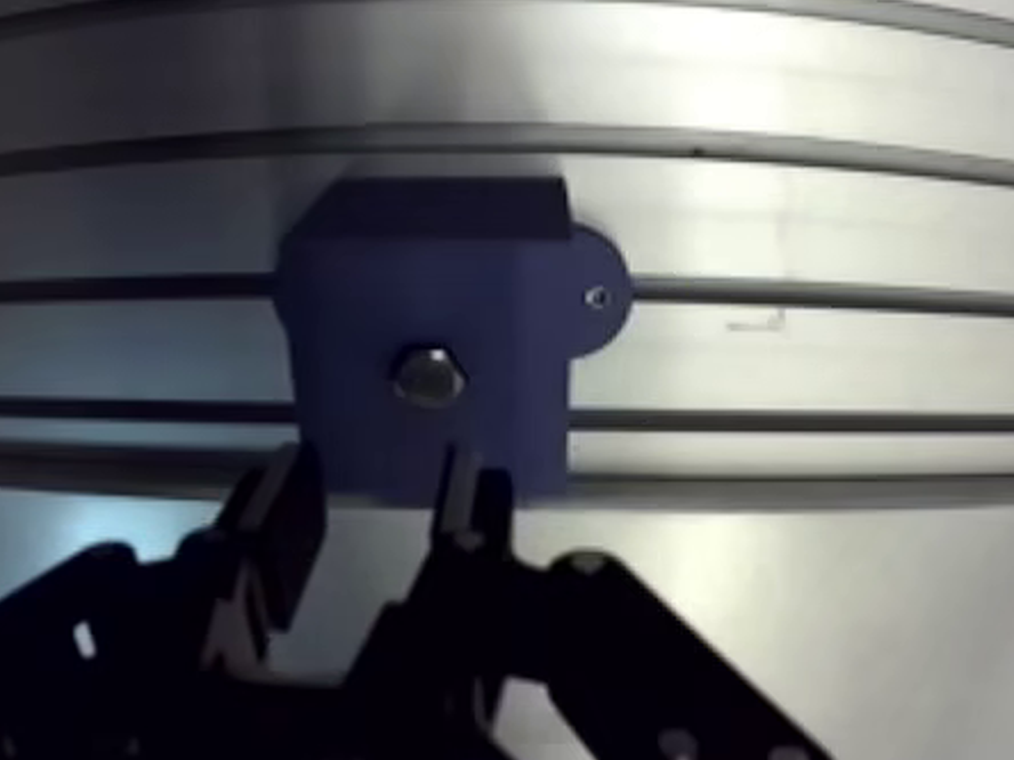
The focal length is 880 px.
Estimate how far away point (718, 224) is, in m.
0.281
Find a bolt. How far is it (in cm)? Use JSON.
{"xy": [428, 373], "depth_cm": 22.7}
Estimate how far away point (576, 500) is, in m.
0.322
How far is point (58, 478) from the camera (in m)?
0.318
